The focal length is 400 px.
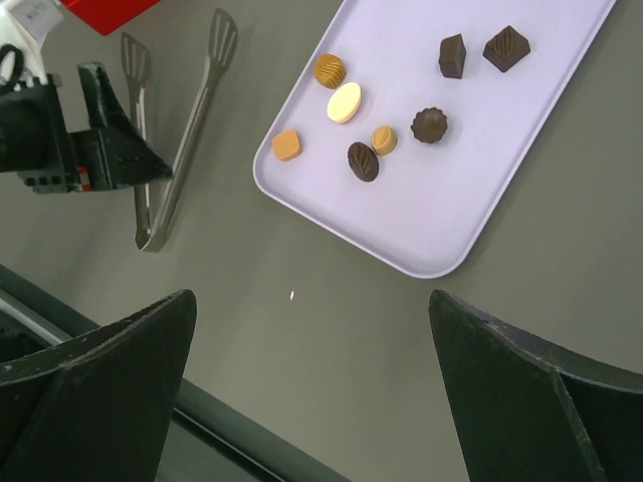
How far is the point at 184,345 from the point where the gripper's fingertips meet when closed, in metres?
0.048

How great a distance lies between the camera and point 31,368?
77 mm

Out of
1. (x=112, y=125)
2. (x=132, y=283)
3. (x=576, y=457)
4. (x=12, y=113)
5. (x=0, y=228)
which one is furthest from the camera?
(x=0, y=228)

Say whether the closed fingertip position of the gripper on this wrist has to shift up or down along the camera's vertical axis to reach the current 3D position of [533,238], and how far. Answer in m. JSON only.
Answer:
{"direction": "up", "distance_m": 0.025}

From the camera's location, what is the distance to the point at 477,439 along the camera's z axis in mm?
106

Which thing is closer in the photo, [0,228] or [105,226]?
[105,226]

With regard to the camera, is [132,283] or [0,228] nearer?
[132,283]

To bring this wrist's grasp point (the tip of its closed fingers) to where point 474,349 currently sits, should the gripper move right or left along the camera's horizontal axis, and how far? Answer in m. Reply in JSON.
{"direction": "right", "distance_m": 0.046}

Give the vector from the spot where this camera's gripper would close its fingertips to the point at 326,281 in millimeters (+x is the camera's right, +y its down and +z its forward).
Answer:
(8, 13, 204)

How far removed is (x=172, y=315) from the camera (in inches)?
4.92

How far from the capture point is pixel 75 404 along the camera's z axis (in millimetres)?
75

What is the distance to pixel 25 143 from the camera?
0.967 ft

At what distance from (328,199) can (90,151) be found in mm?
203

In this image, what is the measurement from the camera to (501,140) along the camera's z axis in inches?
12.41

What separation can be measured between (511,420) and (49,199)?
23.72 inches

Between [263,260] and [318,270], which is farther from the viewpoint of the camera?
[263,260]

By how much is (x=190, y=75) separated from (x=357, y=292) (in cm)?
32.8

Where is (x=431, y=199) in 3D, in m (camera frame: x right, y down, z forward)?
(0.092, -0.038, 0.329)

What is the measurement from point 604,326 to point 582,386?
0.257 m

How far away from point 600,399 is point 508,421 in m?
0.033

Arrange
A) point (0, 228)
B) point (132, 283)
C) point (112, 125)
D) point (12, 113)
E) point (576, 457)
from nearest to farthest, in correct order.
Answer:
point (576, 457) < point (12, 113) < point (112, 125) < point (132, 283) < point (0, 228)

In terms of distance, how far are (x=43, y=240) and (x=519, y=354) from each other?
0.591 metres

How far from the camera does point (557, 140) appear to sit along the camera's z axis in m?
0.301

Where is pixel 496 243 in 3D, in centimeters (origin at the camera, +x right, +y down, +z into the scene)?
(13.6, -0.1, 30.4)

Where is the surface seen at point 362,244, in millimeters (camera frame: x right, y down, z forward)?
(35, 0, 344)

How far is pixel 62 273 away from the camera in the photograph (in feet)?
1.594

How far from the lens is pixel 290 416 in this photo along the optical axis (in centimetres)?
34.3
